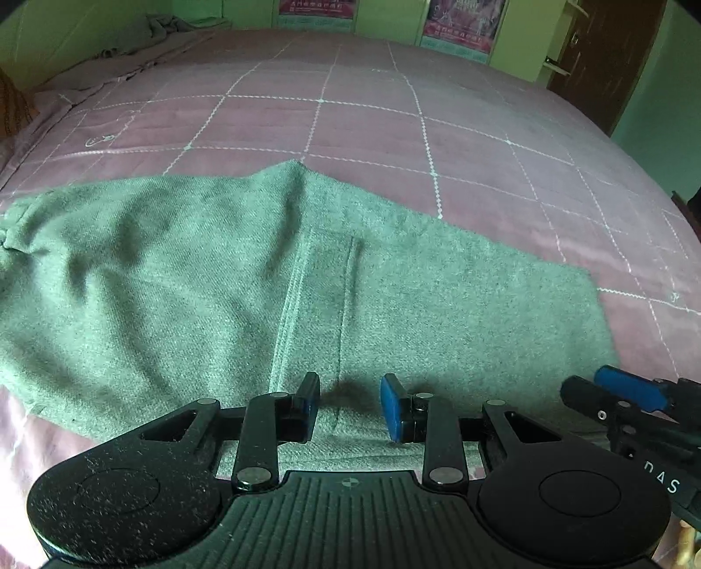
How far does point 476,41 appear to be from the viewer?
120.3cm

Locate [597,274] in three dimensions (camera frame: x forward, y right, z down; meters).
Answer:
(0.269, 0.262, -0.024)

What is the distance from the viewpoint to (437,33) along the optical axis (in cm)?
119.8

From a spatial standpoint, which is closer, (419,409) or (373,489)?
(373,489)

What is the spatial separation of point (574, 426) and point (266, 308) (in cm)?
21.8

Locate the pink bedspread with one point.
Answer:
(395, 126)

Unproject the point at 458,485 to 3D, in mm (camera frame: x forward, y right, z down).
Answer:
(57, 23, 39)

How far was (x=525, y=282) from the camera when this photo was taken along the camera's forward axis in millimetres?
239

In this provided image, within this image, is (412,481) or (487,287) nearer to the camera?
(412,481)

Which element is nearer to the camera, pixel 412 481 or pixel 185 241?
pixel 412 481

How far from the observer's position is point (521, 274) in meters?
0.243

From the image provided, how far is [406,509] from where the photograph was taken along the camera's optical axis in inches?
1.99

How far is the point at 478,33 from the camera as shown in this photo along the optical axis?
116.6cm

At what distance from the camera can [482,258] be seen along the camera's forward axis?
0.245 meters

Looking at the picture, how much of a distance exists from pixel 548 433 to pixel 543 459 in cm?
1.7

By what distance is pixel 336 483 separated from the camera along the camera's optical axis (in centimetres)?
5.8

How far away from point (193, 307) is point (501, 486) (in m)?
0.190

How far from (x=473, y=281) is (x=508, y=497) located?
19.9 cm
